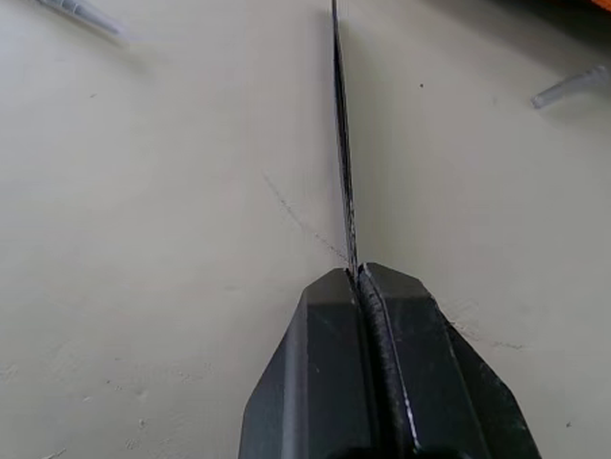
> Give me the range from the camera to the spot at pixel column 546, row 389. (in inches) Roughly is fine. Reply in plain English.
The scene depth at the spot at pixel column 546, row 389 is 4 in.
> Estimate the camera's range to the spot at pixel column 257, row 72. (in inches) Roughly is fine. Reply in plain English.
The photo places the spot at pixel column 257, row 72 at a depth of 5 in.
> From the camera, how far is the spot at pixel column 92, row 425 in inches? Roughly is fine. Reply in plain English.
Relative to the camera, the spot at pixel column 92, row 425 sits at a depth of 3 in.
